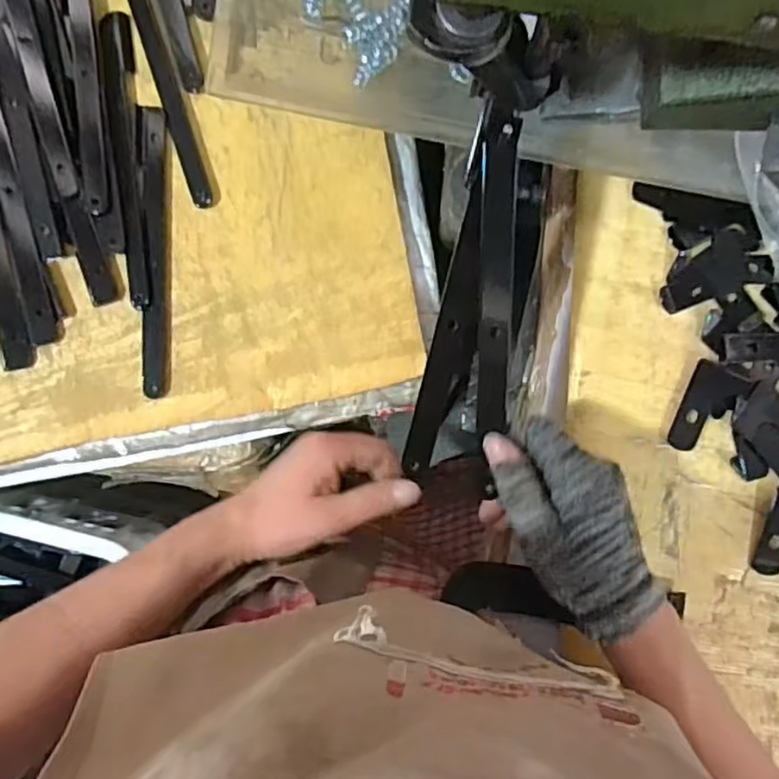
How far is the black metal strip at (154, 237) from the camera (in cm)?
51.2
